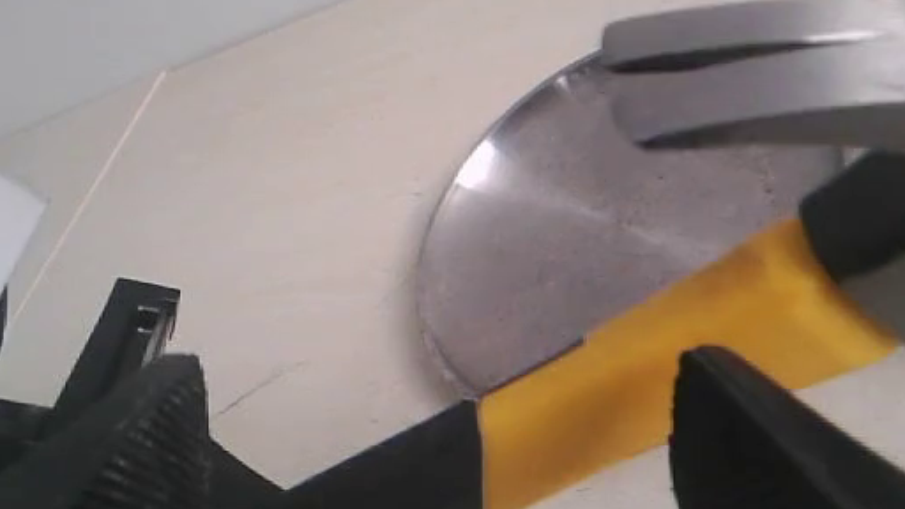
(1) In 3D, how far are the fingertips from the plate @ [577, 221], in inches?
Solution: 10.9
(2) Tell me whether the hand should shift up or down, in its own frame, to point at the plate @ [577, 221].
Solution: down
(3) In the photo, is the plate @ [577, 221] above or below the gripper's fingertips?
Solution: above
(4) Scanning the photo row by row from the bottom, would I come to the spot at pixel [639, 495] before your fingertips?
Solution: yes
